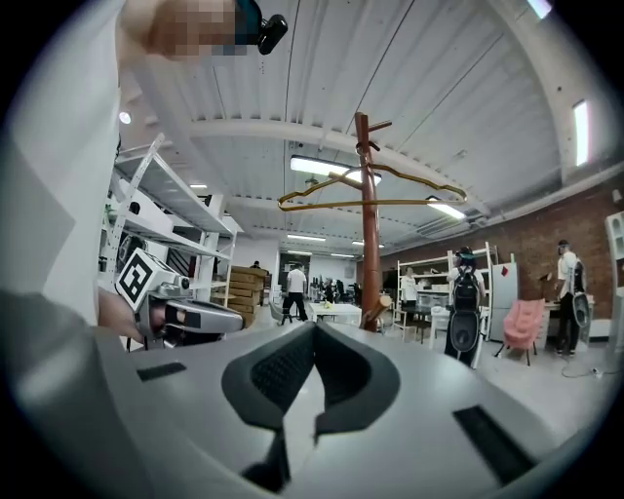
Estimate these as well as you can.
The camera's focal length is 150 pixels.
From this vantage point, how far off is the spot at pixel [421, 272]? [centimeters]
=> 385.1
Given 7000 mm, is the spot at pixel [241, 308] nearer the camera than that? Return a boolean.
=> True
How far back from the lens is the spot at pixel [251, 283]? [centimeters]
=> 318.7
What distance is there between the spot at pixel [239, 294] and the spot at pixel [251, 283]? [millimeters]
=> 380
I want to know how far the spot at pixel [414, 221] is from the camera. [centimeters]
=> 355.7
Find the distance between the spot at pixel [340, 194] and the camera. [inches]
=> 113.3
